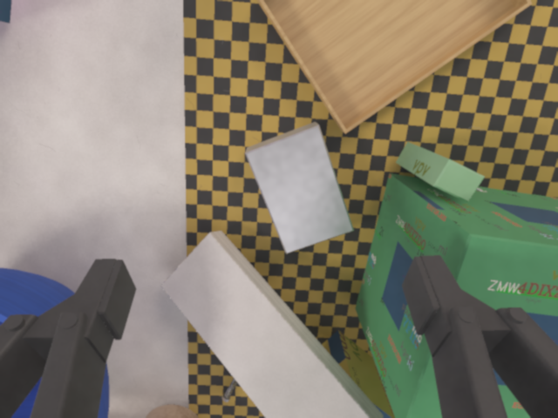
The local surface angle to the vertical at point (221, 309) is 64 degrees.
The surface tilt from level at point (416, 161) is 90 degrees.
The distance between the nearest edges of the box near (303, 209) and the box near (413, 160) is 3.7 cm.
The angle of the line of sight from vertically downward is 19 degrees.
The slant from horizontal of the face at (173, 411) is 90 degrees.
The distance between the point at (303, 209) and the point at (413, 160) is 6.4 cm.
